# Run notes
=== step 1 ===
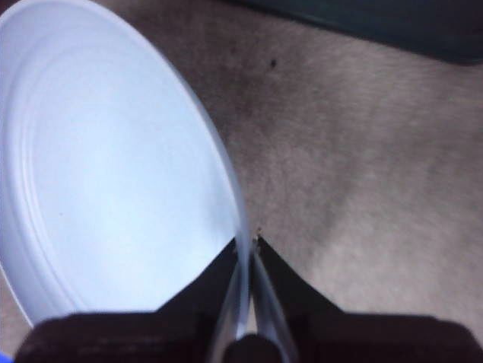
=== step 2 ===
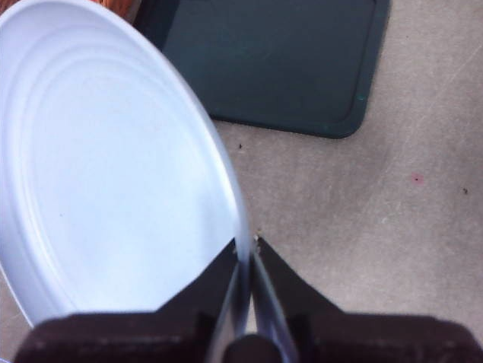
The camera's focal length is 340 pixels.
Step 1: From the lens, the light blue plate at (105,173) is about 0.180 metres away.
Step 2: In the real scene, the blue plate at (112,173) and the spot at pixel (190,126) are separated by 0.061 metres, point to point.
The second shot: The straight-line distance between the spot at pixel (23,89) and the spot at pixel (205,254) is 0.129 metres.
